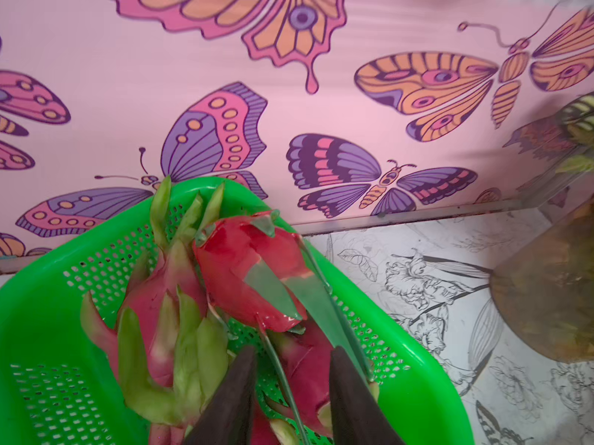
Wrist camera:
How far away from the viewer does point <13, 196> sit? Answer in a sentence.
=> The estimated depth of point <13, 196> from the camera is 27.0 centimetres.
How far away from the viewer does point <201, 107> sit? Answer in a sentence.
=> The estimated depth of point <201, 107> from the camera is 24.9 centimetres.
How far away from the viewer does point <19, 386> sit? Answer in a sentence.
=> The estimated depth of point <19, 386> from the camera is 19.3 centimetres.
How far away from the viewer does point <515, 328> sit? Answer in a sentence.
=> The estimated depth of point <515, 328> from the camera is 36.3 centimetres.
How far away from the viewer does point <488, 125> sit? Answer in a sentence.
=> The estimated depth of point <488, 125> from the camera is 37.3 centimetres.
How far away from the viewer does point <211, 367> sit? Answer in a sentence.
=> The estimated depth of point <211, 367> from the camera is 15.3 centimetres.
